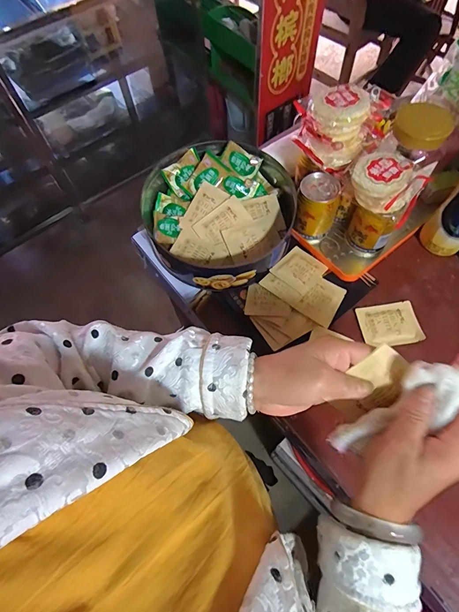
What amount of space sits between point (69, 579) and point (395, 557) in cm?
21.6

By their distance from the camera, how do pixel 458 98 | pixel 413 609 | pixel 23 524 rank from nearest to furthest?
pixel 23 524 < pixel 413 609 < pixel 458 98

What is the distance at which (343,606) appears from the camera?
0.822 feet

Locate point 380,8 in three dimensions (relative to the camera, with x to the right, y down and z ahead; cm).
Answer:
(61.6, -121.1, 140.0)

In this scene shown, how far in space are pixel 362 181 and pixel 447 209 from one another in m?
0.133

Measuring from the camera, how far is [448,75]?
0.524 metres

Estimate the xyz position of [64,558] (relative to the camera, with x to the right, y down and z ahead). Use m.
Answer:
(-0.076, 0.116, 0.158)

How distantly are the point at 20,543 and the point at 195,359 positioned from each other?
16.9 centimetres

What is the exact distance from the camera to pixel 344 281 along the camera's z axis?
512 millimetres

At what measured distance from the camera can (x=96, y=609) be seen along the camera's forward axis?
6.21 inches

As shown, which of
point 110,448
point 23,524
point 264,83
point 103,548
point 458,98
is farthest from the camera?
point 264,83

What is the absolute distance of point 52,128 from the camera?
4.552 feet

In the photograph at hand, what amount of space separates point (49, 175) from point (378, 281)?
1442 millimetres

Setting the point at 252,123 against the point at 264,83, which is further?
the point at 252,123

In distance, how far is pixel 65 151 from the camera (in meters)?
1.389

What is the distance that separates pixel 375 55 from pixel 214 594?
2.273 m

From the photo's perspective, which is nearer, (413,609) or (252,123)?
(413,609)

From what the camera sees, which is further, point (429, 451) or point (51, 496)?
point (429, 451)

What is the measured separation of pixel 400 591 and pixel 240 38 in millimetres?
1531

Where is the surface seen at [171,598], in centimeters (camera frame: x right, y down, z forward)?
(-3.0, 14.9, 17.5)

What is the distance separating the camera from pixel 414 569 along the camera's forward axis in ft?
0.815

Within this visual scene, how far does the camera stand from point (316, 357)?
0.283 meters

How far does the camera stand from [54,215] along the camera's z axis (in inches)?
59.50
